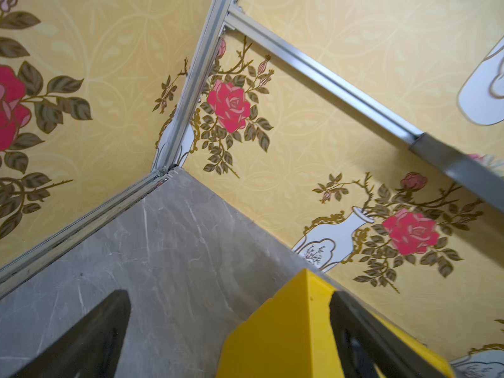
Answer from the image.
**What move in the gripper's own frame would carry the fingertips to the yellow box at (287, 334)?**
To get to the yellow box at (287, 334): 6.5 cm right, 14.2 cm down and 6.8 cm forward.

